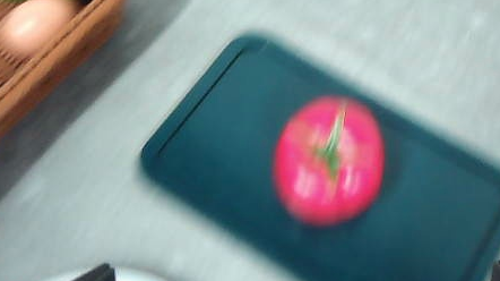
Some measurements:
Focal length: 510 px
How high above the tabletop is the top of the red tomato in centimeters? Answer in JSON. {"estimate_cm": 7.0}
